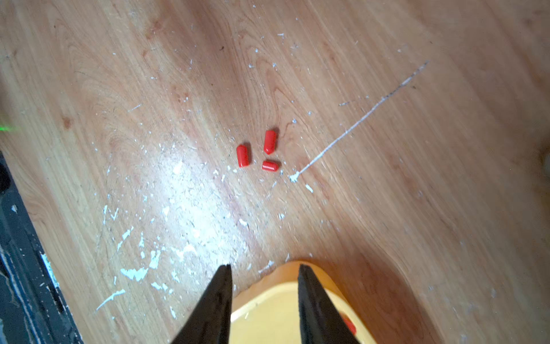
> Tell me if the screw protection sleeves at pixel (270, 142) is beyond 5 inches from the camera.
Yep.
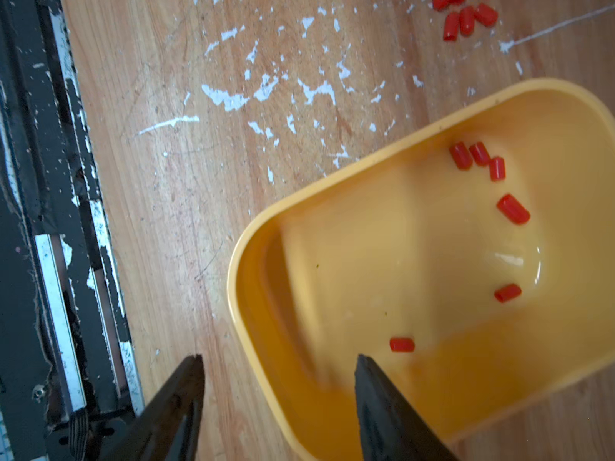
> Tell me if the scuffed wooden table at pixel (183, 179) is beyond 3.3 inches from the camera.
Yep.
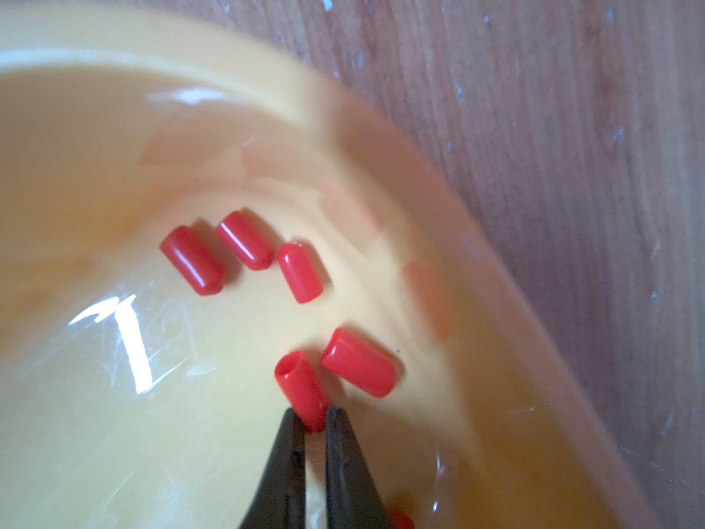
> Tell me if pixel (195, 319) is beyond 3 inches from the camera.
Yep.
